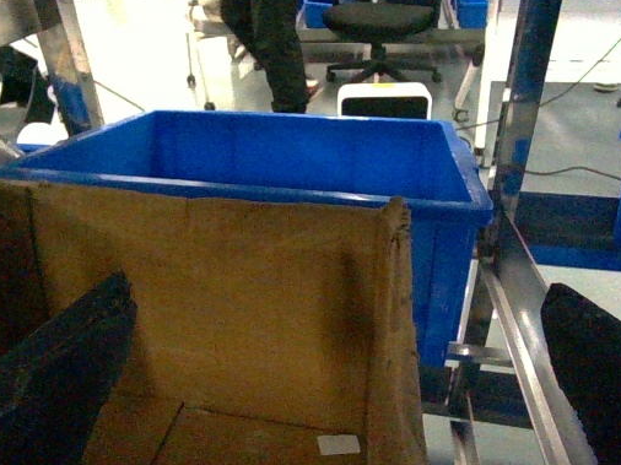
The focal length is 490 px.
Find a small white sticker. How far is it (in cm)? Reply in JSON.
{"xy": [336, 443], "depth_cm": 36.7}
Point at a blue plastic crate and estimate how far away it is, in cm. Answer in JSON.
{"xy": [165, 139], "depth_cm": 79.8}
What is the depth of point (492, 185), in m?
0.731
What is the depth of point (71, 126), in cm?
82.5
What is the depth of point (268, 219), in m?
0.331
